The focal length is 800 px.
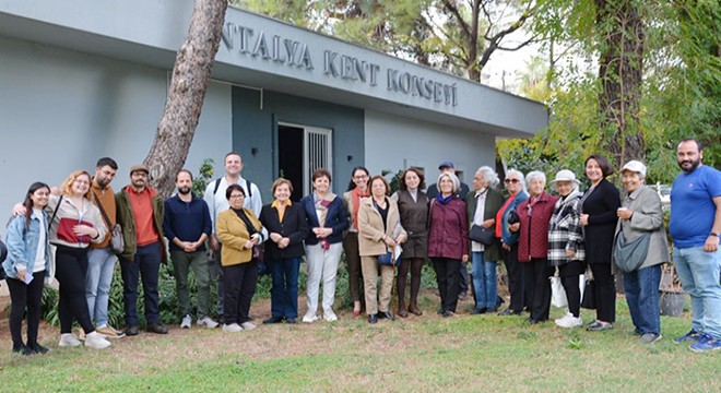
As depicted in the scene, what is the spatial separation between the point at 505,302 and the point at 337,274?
234cm

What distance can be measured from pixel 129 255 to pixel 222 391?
288cm

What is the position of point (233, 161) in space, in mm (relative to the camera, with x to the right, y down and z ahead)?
(-1437, -401, 8984)

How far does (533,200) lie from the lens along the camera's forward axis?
882cm

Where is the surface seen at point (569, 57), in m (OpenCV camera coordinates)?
(3.22, -2.14, 12.25)

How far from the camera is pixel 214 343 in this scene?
789cm

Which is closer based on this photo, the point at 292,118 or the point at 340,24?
the point at 292,118

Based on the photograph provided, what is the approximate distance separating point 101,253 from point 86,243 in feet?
1.34

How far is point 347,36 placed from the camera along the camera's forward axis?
1008 inches

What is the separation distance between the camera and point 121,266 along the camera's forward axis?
8320 millimetres

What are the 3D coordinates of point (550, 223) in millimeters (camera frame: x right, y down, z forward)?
(2024, 286, 8500)

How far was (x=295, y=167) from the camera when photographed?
15.1 metres

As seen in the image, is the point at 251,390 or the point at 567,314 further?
the point at 567,314

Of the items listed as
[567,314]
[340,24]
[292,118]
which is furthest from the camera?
[340,24]

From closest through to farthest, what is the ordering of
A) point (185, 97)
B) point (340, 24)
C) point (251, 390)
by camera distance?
1. point (251, 390)
2. point (185, 97)
3. point (340, 24)

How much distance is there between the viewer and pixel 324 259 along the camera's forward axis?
30.8 ft

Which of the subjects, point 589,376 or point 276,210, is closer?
point 589,376

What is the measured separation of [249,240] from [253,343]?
120cm

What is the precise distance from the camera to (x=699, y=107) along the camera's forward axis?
12664 millimetres

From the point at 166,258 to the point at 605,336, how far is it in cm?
472

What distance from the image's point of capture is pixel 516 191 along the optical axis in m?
9.58

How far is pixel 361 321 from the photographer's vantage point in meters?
9.24

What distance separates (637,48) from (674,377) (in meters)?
6.80
